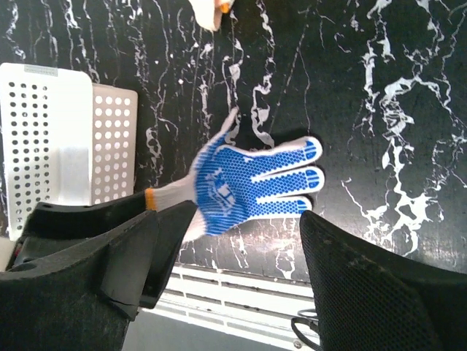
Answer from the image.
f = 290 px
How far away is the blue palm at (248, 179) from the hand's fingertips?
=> 20.0 centimeters.
